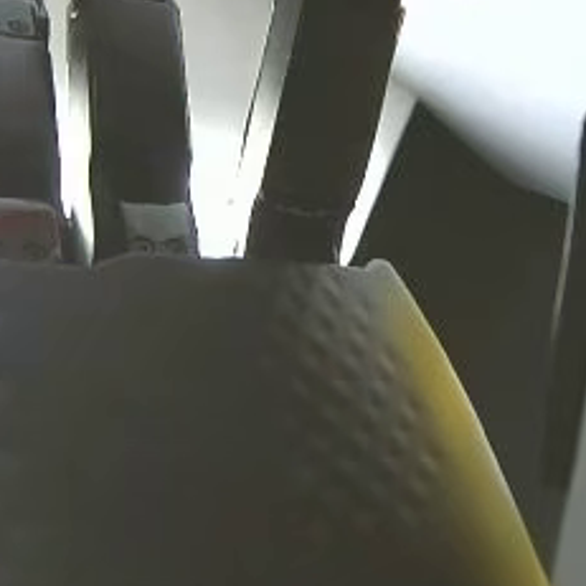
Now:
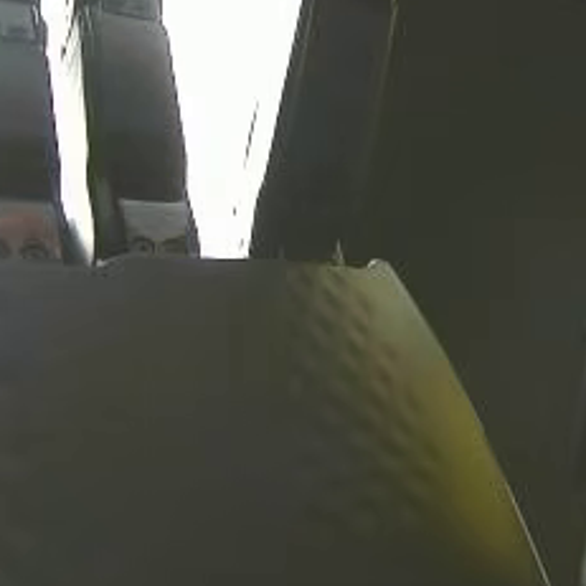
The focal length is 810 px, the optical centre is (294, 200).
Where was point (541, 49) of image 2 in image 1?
[529, 270]
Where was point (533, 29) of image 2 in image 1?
[520, 248]
